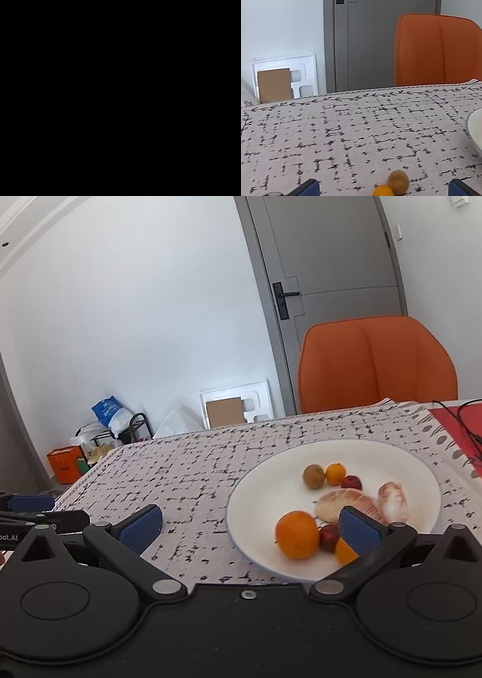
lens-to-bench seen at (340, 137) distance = 0.36 metres
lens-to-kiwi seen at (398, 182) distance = 0.24 metres
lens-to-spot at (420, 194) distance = 0.25 metres
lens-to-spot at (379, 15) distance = 1.64 metres
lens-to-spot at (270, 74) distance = 1.58 metres
